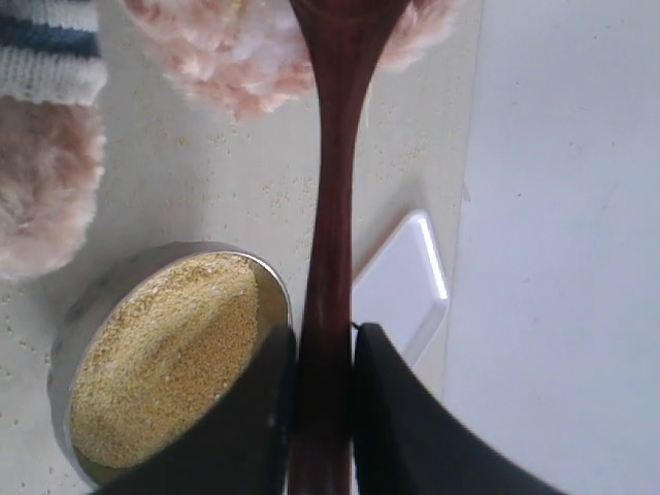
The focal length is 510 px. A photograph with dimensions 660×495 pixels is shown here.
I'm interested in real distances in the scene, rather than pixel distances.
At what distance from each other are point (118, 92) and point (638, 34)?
0.419 metres

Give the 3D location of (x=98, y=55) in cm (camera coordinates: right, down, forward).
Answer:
(-6.6, -4.9, 14.7)

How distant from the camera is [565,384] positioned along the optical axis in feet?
1.917

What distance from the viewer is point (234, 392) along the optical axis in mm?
86

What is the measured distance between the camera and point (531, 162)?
535 mm

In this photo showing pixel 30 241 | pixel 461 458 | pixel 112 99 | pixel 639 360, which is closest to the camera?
pixel 461 458

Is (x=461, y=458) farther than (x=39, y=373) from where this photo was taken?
No

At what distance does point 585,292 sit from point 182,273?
0.439 m

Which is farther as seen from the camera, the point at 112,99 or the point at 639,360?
the point at 639,360

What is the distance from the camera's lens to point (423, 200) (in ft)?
1.769

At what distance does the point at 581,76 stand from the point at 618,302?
0.226m

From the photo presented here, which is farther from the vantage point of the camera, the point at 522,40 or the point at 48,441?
the point at 522,40

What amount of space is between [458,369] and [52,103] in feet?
2.138

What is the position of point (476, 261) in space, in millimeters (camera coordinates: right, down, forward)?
(181, 43, 618)

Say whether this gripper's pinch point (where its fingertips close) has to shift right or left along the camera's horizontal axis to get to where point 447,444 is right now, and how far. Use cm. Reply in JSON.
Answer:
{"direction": "right", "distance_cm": 1.7}

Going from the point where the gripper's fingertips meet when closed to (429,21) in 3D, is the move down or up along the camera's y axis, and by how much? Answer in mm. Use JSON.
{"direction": "up", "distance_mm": 88}

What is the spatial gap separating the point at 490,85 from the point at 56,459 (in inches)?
19.61

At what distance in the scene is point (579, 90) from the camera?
0.482 m

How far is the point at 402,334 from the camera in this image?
1.913 ft

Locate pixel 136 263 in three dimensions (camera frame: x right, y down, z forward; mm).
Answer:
(-94, 18, 250)

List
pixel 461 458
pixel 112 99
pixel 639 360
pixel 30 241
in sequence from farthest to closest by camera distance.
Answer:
1. pixel 639 360
2. pixel 112 99
3. pixel 30 241
4. pixel 461 458

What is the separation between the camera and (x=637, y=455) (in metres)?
0.548

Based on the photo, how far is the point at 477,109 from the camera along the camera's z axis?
0.559m

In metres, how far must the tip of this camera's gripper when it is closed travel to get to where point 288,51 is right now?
0.093

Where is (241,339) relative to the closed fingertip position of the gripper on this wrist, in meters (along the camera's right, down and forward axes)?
(-0.055, 0.042, 0.210)

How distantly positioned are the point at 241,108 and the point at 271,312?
152 millimetres

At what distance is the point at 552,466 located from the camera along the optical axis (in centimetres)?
63.2
